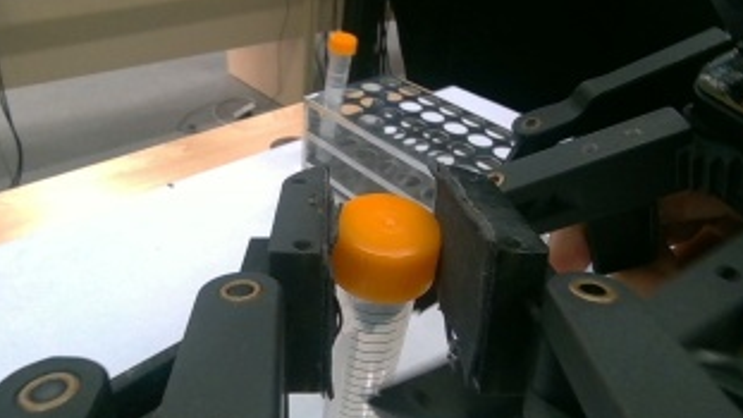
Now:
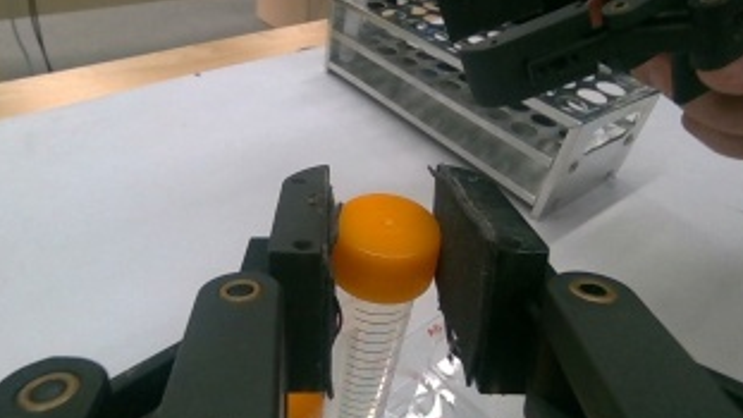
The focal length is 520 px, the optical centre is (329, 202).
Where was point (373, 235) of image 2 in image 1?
moved
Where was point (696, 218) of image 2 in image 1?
hidden
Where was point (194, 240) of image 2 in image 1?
hidden
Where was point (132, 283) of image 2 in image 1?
out of view
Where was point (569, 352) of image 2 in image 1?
on the gripper
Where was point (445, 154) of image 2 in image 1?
hidden
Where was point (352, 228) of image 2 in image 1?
moved
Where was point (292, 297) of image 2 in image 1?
on the gripper
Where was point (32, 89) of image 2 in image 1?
out of view
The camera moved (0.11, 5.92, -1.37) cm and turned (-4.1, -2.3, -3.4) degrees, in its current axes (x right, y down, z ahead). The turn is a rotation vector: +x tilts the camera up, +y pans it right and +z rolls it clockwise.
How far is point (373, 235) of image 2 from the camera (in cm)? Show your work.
Match in image 1: it moved, so can't triangulate
Depth by eye ≈ 9.1 cm
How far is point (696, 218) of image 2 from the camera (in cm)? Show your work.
Match in image 1: hidden, so can't triangulate
Depth by eye ≈ 35.9 cm
